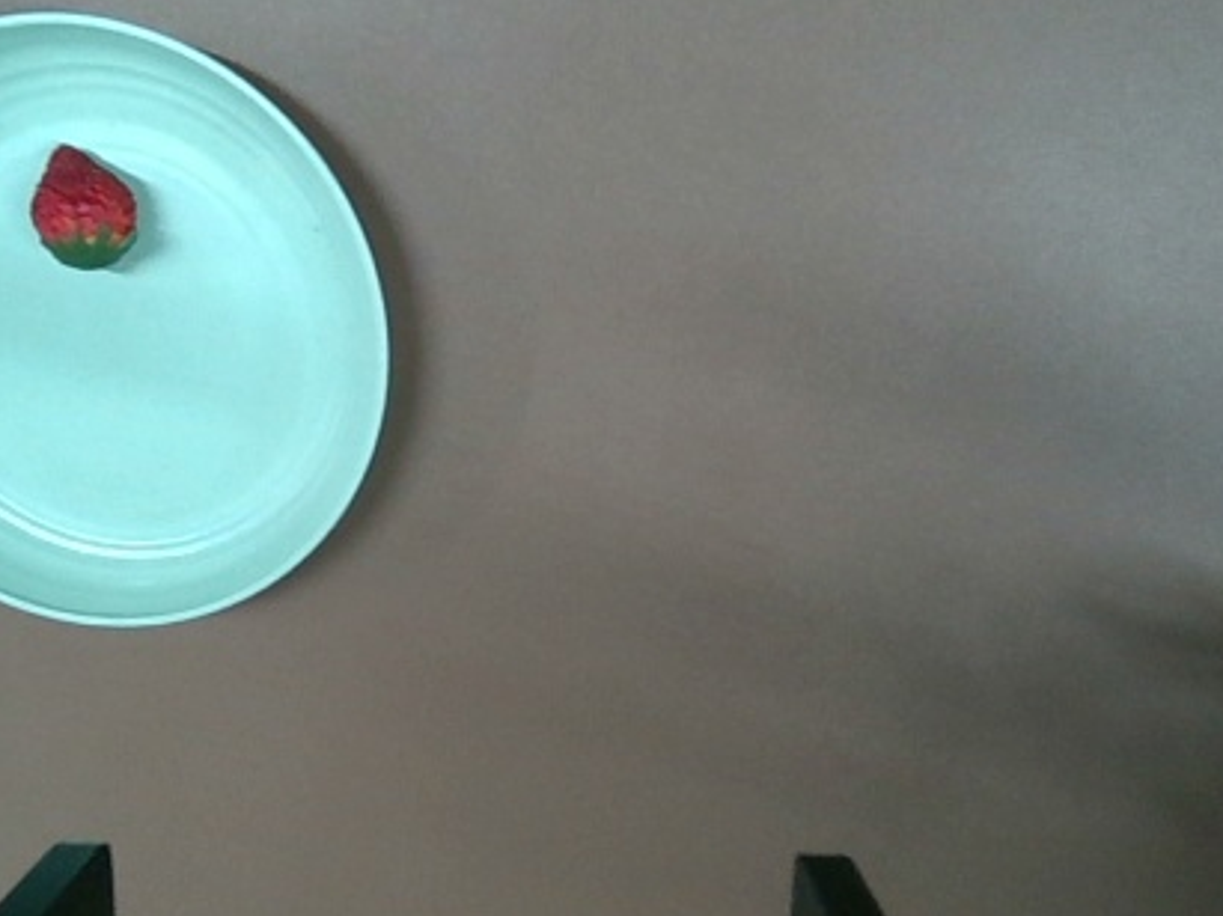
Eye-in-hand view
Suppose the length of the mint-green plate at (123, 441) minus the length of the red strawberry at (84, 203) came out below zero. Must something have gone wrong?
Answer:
yes
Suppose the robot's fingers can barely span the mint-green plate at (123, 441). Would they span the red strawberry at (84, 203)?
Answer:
yes
